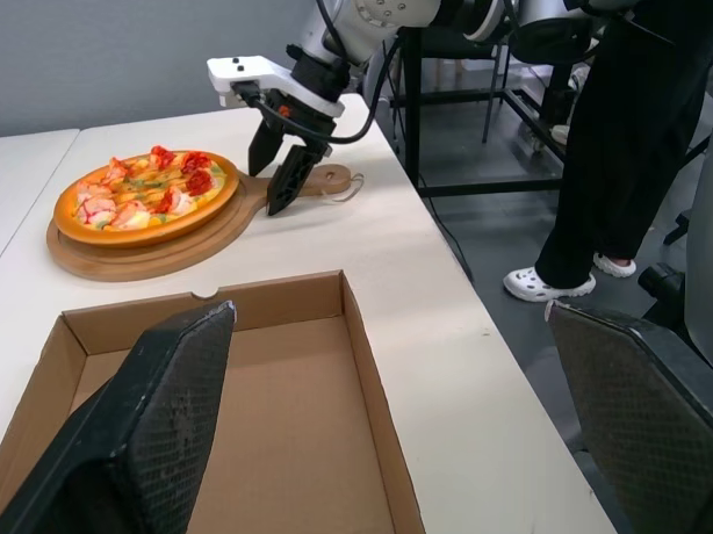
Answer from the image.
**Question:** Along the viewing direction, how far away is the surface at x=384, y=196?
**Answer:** About 467 mm from the camera.

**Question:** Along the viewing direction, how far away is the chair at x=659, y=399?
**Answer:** About 66 mm from the camera.

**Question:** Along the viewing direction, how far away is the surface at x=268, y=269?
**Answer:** About 380 mm from the camera.

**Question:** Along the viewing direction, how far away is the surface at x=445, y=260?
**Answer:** About 389 mm from the camera.

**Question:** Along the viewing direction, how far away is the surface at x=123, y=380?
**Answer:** About 65 mm from the camera.

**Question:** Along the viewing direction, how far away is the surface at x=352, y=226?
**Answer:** About 428 mm from the camera.

